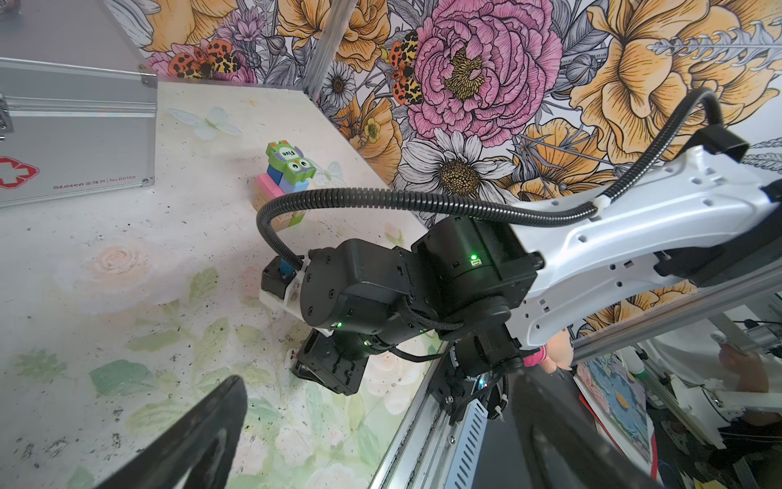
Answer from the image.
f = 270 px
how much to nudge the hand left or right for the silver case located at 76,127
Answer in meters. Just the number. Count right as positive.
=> -0.311
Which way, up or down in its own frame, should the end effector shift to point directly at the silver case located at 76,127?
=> up
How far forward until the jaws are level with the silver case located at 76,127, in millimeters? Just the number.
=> 242
